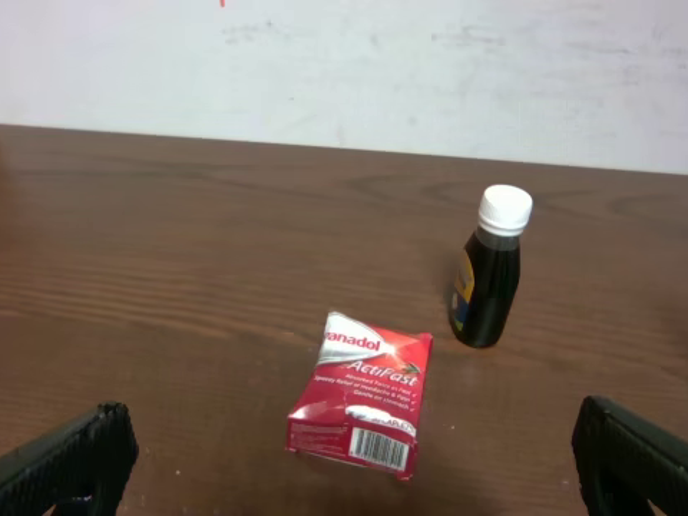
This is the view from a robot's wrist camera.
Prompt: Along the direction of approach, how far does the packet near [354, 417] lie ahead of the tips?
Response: 4.3 in.

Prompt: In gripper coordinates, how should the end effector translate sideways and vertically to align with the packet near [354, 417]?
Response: 0.2 in right, 4.3 in down.

